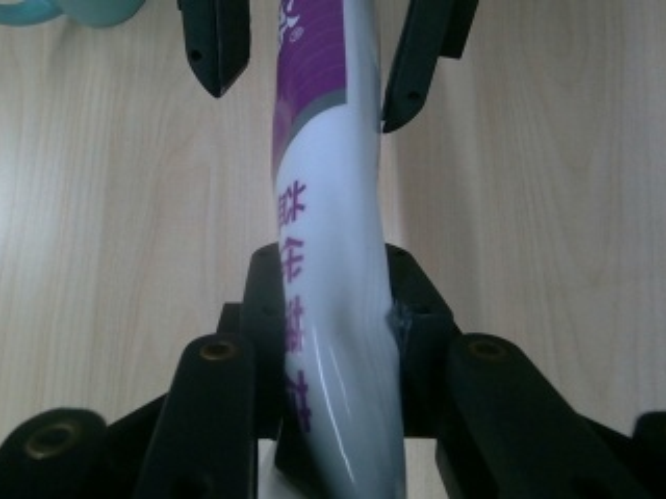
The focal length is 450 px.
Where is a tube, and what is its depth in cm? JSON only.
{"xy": [327, 260], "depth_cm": 7.8}
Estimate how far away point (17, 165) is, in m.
0.259
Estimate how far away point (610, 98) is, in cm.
17.9
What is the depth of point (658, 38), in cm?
17.8
